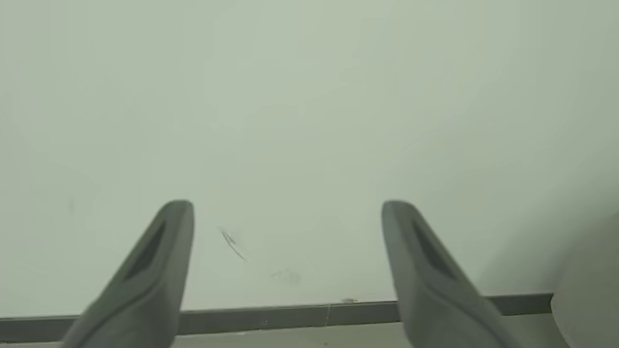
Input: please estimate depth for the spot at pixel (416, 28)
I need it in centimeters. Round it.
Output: 54cm
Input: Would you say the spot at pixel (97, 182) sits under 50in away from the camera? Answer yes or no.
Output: yes
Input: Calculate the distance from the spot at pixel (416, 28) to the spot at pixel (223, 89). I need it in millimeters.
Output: 232mm
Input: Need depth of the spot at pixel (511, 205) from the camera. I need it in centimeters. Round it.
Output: 72cm
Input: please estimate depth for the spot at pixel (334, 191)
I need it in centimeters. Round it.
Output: 65cm
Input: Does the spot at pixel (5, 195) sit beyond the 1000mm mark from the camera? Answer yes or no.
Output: no
